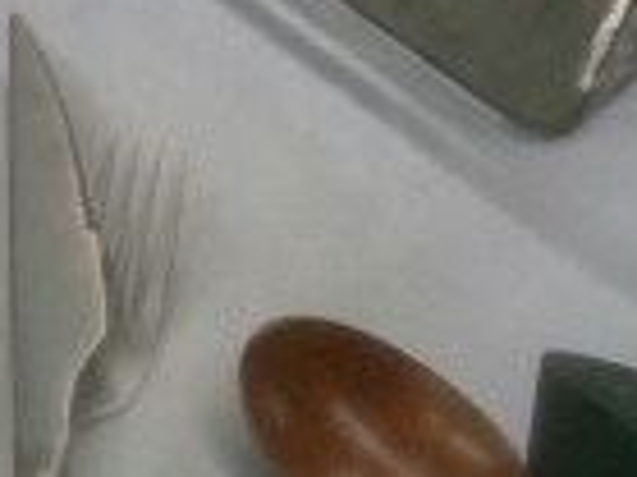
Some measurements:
- Pixel (38, 415) further away than pixel (75, 34)? Write 1 for yes and 0 for no.
- 0
- Is pixel (153, 16) nearer to the point the photo was taken from than pixel (38, 327)? Write 1 for yes and 0 for no.
- 0
- Could you estimate how much farther pixel (203, 268) is from the camera than pixel (48, 428), in mm? Reply in plain English.
- The depth of pixel (203, 268) exceeds that of pixel (48, 428) by 45 millimetres.
- Where along the depth axis is pixel (561, 277), counting from the camera, in mm? Reply in plain English.
- Pixel (561, 277) is at a depth of 247 millimetres.
- Distance, pixel (153, 16) to pixel (561, 277), in mm? Reply in plain English.
- The Euclidean distance from pixel (153, 16) to pixel (561, 277) measures 130 millimetres.
- how far between pixel (38, 327) and pixel (48, 428)
(in mm) Reply in plain English.
- A straight line from pixel (38, 327) to pixel (48, 428) would be 23 millimetres long.
